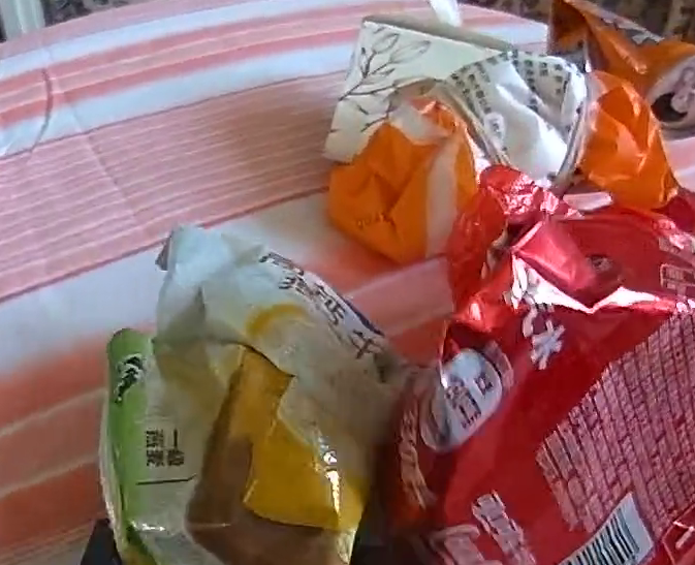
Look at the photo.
The surface at 52,291 is how far from the camera?
Answer:
18.9 cm
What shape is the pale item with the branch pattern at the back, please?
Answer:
It is box-shaped, with flat sides and straight edges.
Need depth of the point seen at 676,85 from the camera.
Answer:
27.5 cm
Which is further off, the surface at 381,309 or the red bag seen at 581,476?
Answer:
The surface at 381,309
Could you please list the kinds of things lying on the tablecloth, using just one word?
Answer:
Packaging
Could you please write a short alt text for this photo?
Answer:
Several colourful, crumpled food packages and a pale box sit on a striped tablecloth.
